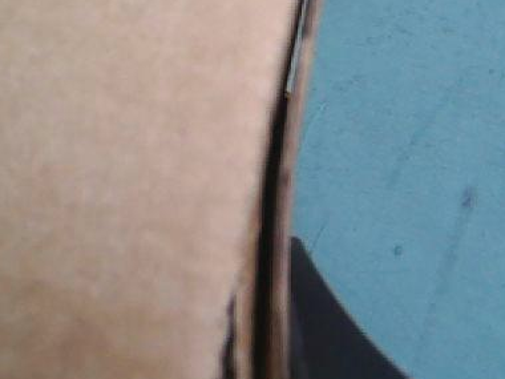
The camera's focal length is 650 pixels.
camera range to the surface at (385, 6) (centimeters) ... 29
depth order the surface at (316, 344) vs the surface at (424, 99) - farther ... surface at (424, 99)
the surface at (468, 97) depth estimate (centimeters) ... 29
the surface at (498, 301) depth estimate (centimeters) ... 27
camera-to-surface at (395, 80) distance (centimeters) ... 29
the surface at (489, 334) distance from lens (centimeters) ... 27
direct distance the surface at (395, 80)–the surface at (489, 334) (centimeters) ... 11
